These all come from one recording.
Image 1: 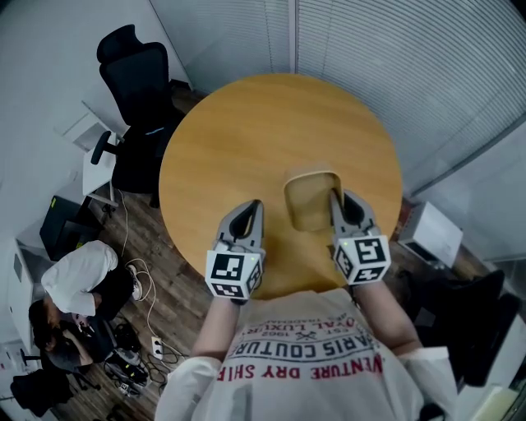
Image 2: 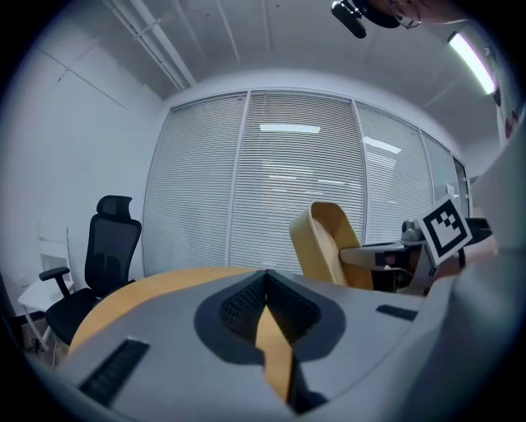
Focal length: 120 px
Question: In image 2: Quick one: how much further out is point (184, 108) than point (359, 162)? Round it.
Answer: Around 0.21 m.

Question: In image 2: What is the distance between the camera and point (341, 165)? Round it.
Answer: Around 0.81 m.

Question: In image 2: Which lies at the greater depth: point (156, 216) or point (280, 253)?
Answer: Point (156, 216).

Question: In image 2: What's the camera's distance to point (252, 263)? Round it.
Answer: Around 0.84 m.

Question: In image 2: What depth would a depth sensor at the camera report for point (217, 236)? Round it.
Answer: Around 0.88 m.

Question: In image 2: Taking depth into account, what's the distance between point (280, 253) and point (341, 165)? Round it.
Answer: Around 0.78 m.

